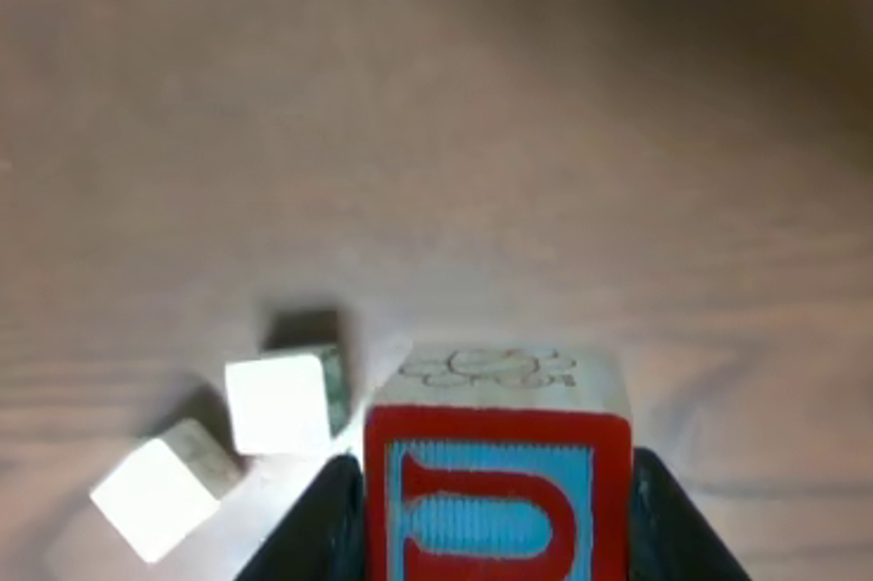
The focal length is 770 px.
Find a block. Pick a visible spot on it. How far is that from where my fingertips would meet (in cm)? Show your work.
Where the fingertips would meet: at (480, 523), depth ≈ 9.5 cm
Block: at (496, 437), depth ≈ 8.2 cm
Forward = object depth - fingertip depth = 8.2 - 9.5 = -1.3 cm
Right of the fingertips ≈ 0.2 cm
Down from the fingertips ≈ -1.4 cm
Distance = √(forward² + right² + down²) = √((-1.3)² + 0.2² + (-1.4)²) = 1.9 cm
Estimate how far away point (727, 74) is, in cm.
27.1
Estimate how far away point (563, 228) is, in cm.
27.5
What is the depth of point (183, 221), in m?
0.285
